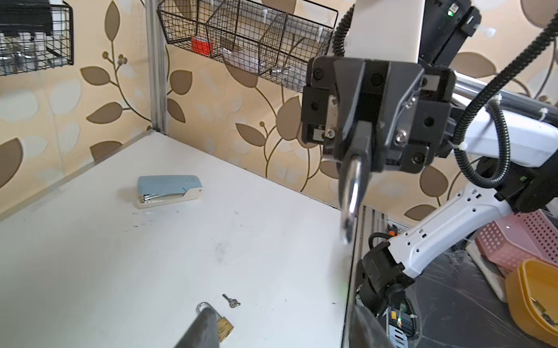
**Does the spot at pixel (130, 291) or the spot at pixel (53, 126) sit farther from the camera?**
the spot at pixel (53, 126)

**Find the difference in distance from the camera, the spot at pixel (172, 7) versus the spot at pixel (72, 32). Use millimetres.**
My estimate is 316 mm.

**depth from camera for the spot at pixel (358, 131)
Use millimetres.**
That's 122 mm.

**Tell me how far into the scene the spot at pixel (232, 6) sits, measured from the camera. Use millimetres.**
Looks like 659 mm.

